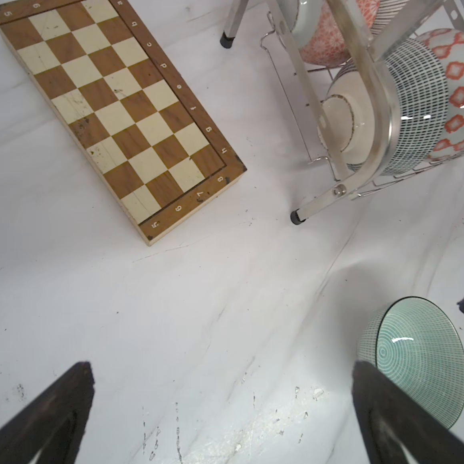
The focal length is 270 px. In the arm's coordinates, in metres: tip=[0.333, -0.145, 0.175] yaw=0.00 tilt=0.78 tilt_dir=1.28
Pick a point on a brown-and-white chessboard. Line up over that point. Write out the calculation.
Brown-and-white chessboard: at (148, 137)
Where the gripper would land: (170, 335)
Gap right in the image ≈ -0.032 m
Gap up in the image ≈ 0.168 m
Image right, in the arm's axes = (cos(yaw), sin(yaw)) = (cos(0.00), sin(0.00)) = (1.000, 0.000)
Image up, in the arm's axes = (-sin(yaw), cos(yaw)) = (0.000, 1.000)
Move = gap right × image right + gap up × image up = -0.032 × (1.000, 0.000) + 0.168 × (0.000, 1.000) = (-0.032, 0.168) m
New position = tip + move = (0.333, -0.145) + (-0.032, 0.168) = (0.301, 0.023) m
Length of the move = √((-0.032)² + 0.168²) = 0.171 m
Lined up to begin with (within 0.02 m)? 0.171 ≥ 0.02, so no
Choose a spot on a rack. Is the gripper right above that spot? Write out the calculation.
Rack: at (369, 48)
Where the gripper would land: (170, 335)
Gap right in the image ≈ 0.107 m
Gap up in the image ≈ 0.180 m
Image right, in the arm's axes = (cos(yaw), sin(yaw)) = (cos(0.00), sin(0.00)) = (1.000, 0.000)
Image up, in the arm's axes = (-sin(yaw), cos(yaw)) = (0.000, 1.000)
Move = gap right × image right + gap up × image up = 0.107 × (1.000, 0.000) + 0.180 × (0.000, 1.000) = (0.107, 0.180) m
New position = tip + move = (0.333, -0.145) + (0.107, 0.180) = (0.440, 0.035) m
Length of the move = √(0.107² + 0.180²) = 0.209 m
Lined up (within 0.02 m)? 0.209 ≥ 0.02, so no
